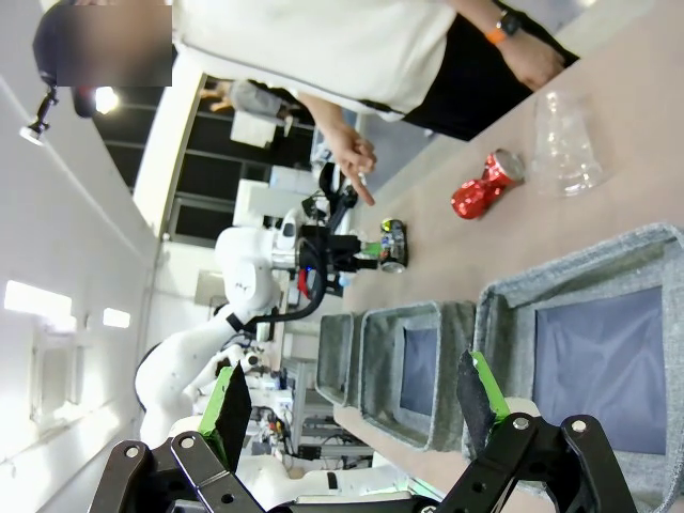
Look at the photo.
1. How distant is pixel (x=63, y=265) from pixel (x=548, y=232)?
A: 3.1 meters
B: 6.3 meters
A
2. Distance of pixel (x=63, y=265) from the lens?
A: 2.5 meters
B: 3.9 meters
A
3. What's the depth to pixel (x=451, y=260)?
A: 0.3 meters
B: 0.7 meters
B
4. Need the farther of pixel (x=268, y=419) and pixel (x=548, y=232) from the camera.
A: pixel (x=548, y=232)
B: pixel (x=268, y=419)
B
